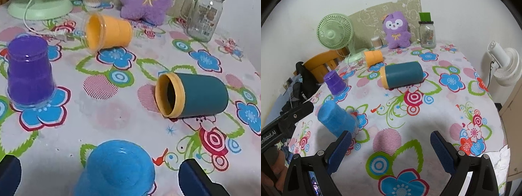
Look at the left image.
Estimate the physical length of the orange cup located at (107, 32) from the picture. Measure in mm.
I'd say 94 millimetres.
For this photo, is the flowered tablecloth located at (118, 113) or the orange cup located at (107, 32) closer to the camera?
The flowered tablecloth, it seems.
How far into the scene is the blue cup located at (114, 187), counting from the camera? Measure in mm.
Approximately 145 millimetres.
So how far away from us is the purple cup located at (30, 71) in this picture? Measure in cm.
Its depth is about 26 centimetres.
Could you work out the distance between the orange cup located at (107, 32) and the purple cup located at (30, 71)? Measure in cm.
About 17 centimetres.
